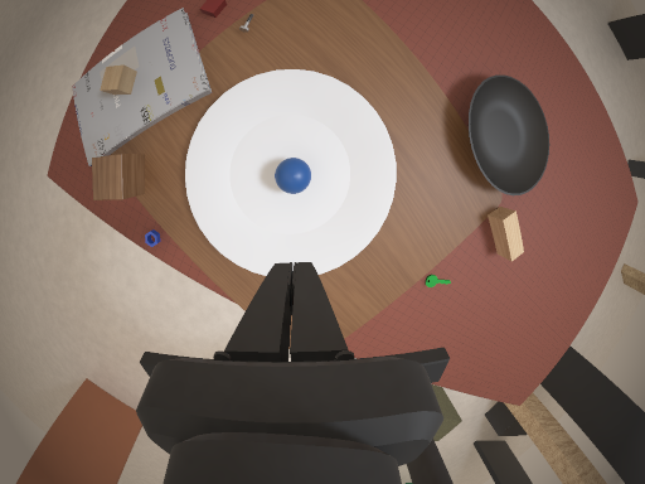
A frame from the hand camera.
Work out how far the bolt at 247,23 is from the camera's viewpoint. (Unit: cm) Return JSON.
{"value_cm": 23.3}
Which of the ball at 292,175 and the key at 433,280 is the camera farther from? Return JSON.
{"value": "key"}
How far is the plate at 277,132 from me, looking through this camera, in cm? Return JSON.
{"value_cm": 28.2}
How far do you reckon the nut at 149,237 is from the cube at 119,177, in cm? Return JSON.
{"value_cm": 9.9}
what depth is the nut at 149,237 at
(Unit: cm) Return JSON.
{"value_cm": 30.3}
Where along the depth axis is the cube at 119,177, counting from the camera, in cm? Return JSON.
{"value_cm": 23.1}
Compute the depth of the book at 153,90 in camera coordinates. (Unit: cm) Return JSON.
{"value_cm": 23.9}
